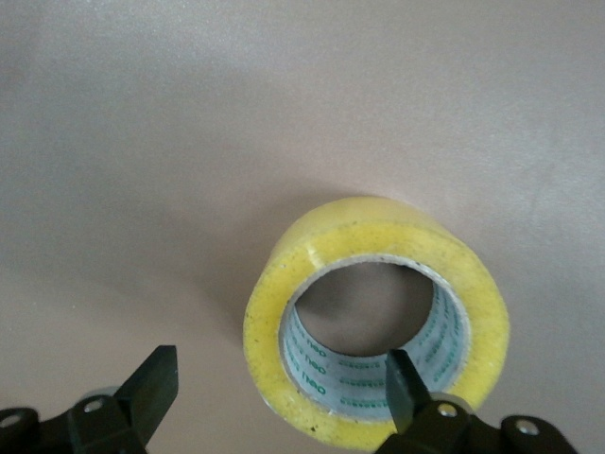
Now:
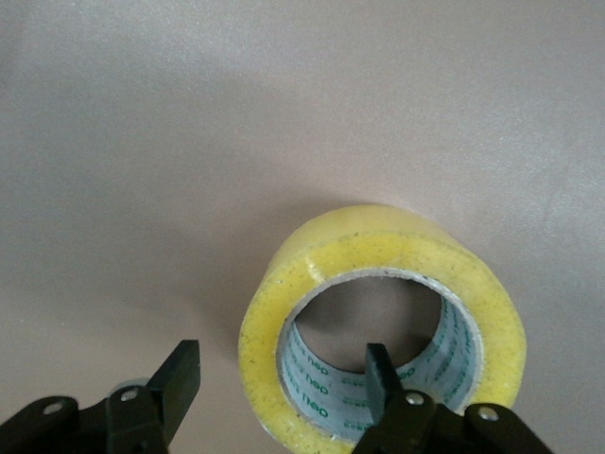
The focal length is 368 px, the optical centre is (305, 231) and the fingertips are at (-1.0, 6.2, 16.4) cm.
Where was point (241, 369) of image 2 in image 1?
[245, 347]
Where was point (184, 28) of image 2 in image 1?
[194, 26]
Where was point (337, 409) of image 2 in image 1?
[334, 387]
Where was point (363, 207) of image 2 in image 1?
[361, 198]
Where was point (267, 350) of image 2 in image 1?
[270, 330]
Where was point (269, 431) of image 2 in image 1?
[271, 406]
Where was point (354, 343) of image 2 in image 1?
[350, 328]
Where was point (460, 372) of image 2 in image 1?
[449, 353]
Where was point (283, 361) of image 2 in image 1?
[285, 341]
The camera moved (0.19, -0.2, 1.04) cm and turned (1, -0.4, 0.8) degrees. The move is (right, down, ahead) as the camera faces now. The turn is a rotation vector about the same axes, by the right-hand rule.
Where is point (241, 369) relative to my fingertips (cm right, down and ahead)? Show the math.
In image 1: (245, 347)
Lens distortion: small
Corrected for the turn = (245, 347) rotated by (-1, 0.4, -0.8) degrees = (249, 355)
Parallax in y = 355 - 369 = -14 px
Pixels from centre = 355 - 231 = 124 px
Depth = (focal length * move down - pixels from centre * move ahead) / parallax = (368 * (-0.2) - 124 * 1.04) / (-14) = (-73.6 - 128.96) / (-14) = -202.56 / (-14) = 14.5 cm
Right of the camera = (x - centre x) * depth / focal length = (241 - 305) * 14.5 / 368 = -2.5 cm
Down from the camera = (y - centre y) * depth / focal length = (369 - 231) * 14.5 / 368 = 5.4 cm
From the fingertips = (right, down, depth) - fingertips = (-2.5, 5.4, 14.5) - (-1.0, 6.2, 16.4) = (-1.5, -0.8, -1.9) cm
Is that point where the fingertips would close? yes
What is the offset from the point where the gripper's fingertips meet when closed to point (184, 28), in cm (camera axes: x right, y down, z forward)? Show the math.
In image 1: (194, 26)
Lens distortion: small
Corrected for the turn = (194, 26) rotated by (-1, 0.4, -0.8) degrees = (195, 36)
Parallax in x = 195 - 184 = 11 px
Pixels from centre = 195 - 305 = -110 px
Depth = (focal length * move right - pixels from centre * move ahead) / parallax = (368 * 0.19 - (-110) * 1.04) / 11 = (69.92 - (-114.4)) / 11 = 184.32 / 11 = 16.8 cm
Right of the camera = (x - centre x) * depth / focal length = (184 - 305) * 16.8 / 368 = -5.5 cm
Down from the camera = (y - centre y) * depth / focal length = (28 - 231) * 16.8 / 368 = -9.3 cm
From the fingertips = (right, down, depth) - fingertips = (-5.5, -9.3, 16.8) - (-1.0, 6.2, 16.4) = (-4.5, -15.5, 0.4) cm
Is that point where the fingertips would close? no
